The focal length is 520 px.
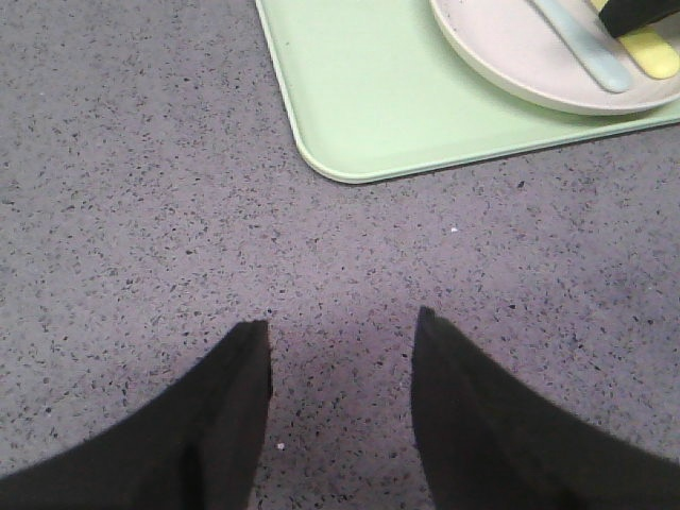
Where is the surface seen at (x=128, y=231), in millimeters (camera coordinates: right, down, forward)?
(-111, 0, 274)

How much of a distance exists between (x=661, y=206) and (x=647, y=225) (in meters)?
0.018

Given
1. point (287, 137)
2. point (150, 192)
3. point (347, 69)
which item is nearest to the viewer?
point (150, 192)

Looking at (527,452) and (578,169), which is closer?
(527,452)

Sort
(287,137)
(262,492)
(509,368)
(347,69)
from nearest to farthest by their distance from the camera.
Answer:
(262,492), (509,368), (287,137), (347,69)

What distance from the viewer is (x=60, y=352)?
0.797 feet

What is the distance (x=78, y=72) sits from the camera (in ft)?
1.044

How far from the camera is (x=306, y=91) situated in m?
0.324

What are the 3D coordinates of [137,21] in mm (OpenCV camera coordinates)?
(-132, -136, 341)

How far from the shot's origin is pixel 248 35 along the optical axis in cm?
34.3

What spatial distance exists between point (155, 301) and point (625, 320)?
9.46 inches

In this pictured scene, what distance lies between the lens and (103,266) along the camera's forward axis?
0.264 meters

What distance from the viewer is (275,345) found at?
0.831ft

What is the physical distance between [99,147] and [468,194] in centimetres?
21.1

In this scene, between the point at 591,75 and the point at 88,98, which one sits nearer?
the point at 88,98

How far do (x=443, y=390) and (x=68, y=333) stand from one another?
0.212m

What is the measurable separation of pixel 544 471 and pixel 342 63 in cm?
30.8

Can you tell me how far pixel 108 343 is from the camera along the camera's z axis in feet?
0.809

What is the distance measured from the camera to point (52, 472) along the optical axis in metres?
0.063

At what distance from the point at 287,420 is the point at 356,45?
23.8 centimetres

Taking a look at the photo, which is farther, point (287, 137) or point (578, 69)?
point (578, 69)

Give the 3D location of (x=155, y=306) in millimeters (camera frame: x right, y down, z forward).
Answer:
(-91, 37, 257)

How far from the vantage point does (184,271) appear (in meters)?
0.266
